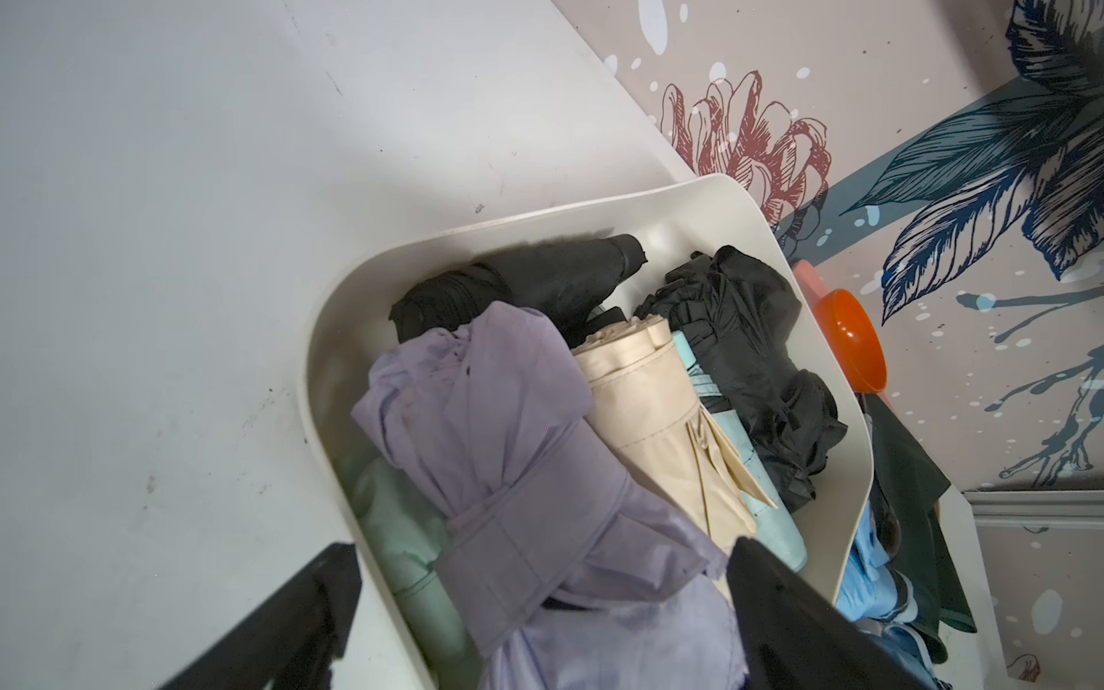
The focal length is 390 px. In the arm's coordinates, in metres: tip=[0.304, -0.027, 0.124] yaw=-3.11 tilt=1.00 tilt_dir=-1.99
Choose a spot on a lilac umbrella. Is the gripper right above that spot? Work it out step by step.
Lilac umbrella: at (519, 478)
Where the gripper would land: (498, 549)
Offset right in the picture ≈ 0.004 m
Offset up in the picture ≈ 0.019 m
Picture right, in the arm's axes = (cos(yaw), sin(yaw)) = (cos(-3.11), sin(-3.11)) = (-1.000, -0.032)
Picture up, in the arm's axes = (-sin(yaw), cos(yaw)) = (0.032, -1.000)
Move = offset right * picture right + offset up * picture up = 0.004 * (-1.000, -0.032) + 0.019 * (0.032, -1.000) = (-0.003, -0.019) m
Goal = tip + move = (0.304, -0.027) + (-0.003, -0.019) = (0.301, -0.046) m
Distance to move = sqrt((-0.003)^2 + (-0.019)^2) = 0.019 m
Lined up (within 0.02 m)? 0.019 < 0.02, so yes
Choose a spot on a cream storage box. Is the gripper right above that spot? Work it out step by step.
Cream storage box: at (334, 310)
Where the gripper would land: (498, 549)
Offset right in the picture ≈ -0.053 m
Offset up in the picture ≈ 0.068 m
Picture right, in the arm's axes = (cos(yaw), sin(yaw)) = (cos(-3.11), sin(-3.11)) = (-1.000, -0.032)
Picture up, in the arm's axes = (-sin(yaw), cos(yaw)) = (0.032, -1.000)
Move = offset right * picture right + offset up * picture up = -0.053 * (-1.000, -0.032) + 0.068 * (0.032, -1.000) = (0.055, -0.066) m
Goal = tip + move = (0.304, -0.027) + (0.055, -0.066) = (0.359, -0.093) m
Distance to move = sqrt(0.055^2 + (-0.066)^2) = 0.086 m
Lined up (within 0.02 m)? 0.086 >= 0.02, so no
